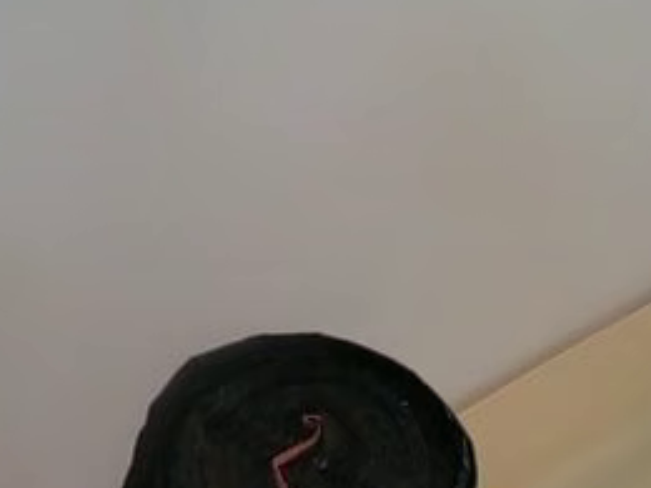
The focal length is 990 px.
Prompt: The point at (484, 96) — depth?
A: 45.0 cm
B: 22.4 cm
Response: A

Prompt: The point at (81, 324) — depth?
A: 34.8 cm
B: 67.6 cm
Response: A

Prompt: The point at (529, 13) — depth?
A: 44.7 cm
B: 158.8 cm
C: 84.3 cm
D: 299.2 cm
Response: A

